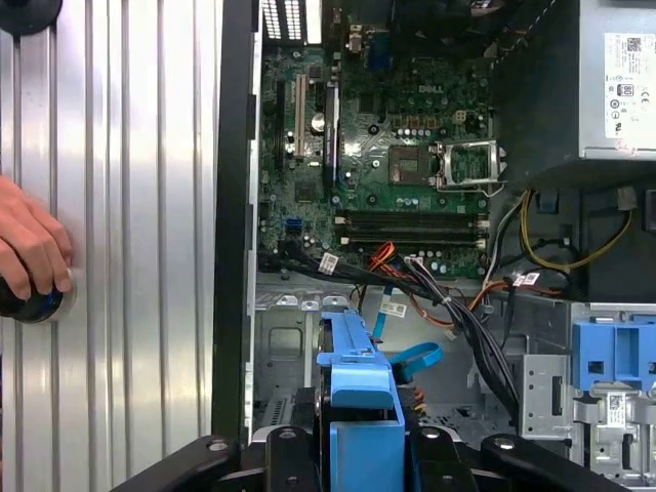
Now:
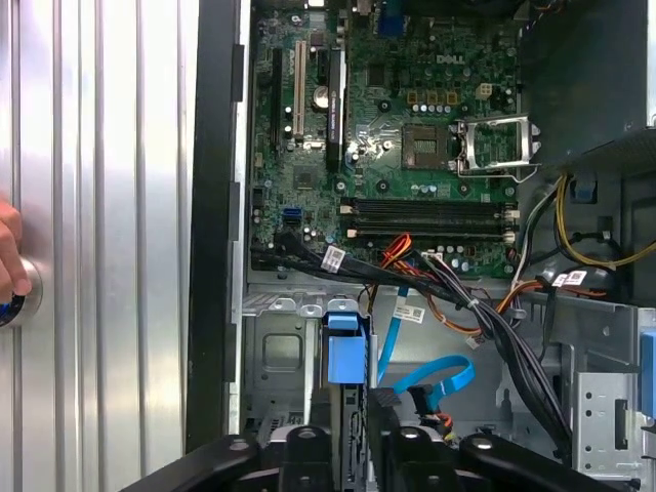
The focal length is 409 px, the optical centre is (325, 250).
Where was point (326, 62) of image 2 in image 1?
[323, 93]
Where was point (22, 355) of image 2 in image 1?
[58, 346]
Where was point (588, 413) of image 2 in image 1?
[531, 387]
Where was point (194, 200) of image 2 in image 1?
[217, 218]
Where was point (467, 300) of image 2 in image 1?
[441, 298]
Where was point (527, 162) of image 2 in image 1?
[495, 179]
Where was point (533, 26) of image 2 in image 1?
[502, 60]
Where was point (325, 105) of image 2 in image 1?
[322, 129]
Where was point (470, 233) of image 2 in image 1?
[447, 240]
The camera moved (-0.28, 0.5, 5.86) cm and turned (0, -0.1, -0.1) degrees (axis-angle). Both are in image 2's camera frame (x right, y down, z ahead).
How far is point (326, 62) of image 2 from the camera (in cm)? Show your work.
Same point in image 1: (323, 93)
Lens distortion: small
With the camera's turn undone = (323, 93) rotated by (0, 0.1, 0.1) degrees = (324, 93)
Disparity in y = 93 - 62 = 31 px
Pixels from centre = 93 - 250 = -157 px
Depth = (focal length × move down - pixels from centre × move ahead) / disparity = (409 × 0.5 - (-157) × 5.86) / 31 = (204.5 - (-920.02)) / 31 = 1124.52 / 31 = 36.3 cm
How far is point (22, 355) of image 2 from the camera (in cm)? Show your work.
Same point in image 1: (58, 346)
Lens distortion: small
With the camera's turn undone = (58, 346) rotated by (0, 0.1, 0.1) degrees = (59, 345)
Disparity in x = 59 - 22 = 37 px
Pixels from centre = 59 - 325 = -266 px
Depth = (focal length × move right - pixels from centre × move ahead) / disparity = (409 × (-0.28) - (-266) × 5.86) / 37 = (-114.52 - (-1558.76)) / 37 = 1444.24 / 37 = 39.0 cm
